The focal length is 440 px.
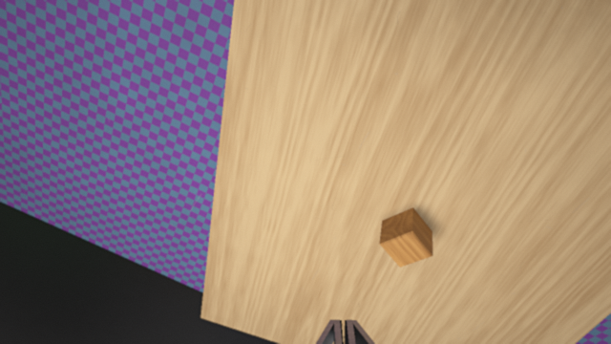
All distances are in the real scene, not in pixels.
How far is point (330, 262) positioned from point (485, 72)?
0.852ft

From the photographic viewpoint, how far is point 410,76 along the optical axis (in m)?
0.341

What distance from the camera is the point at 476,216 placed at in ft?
1.333

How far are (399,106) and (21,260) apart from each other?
8.446 ft

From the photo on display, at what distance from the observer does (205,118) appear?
0.409 meters

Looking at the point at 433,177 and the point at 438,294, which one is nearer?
the point at 433,177

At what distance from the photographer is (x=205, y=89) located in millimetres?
389

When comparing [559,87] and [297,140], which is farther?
[297,140]

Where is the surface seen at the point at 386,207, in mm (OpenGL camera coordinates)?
(78, -35, -424)

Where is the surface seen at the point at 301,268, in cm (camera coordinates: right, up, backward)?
(-0.5, -11.2, -50.4)

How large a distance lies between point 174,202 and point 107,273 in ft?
6.542

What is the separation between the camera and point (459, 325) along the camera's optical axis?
503 mm

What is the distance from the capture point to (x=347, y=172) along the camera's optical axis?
408mm

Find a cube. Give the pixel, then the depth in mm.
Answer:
(406,238), 394 mm

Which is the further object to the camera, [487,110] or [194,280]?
[194,280]

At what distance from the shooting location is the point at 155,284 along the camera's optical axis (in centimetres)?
218.2

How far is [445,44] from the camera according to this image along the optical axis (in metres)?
0.321

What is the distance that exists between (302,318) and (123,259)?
5.898 ft
